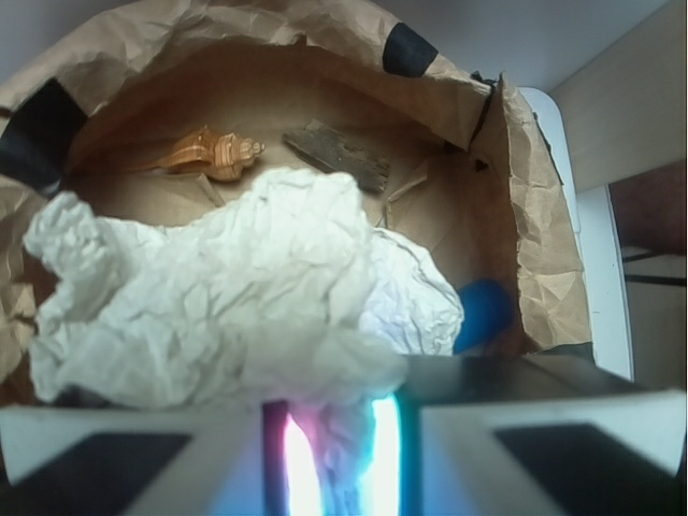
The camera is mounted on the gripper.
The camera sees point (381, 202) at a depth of 224mm.
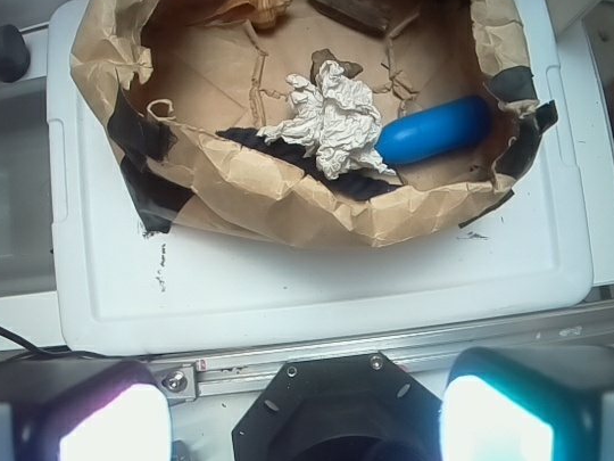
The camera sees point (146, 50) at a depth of 209mm.
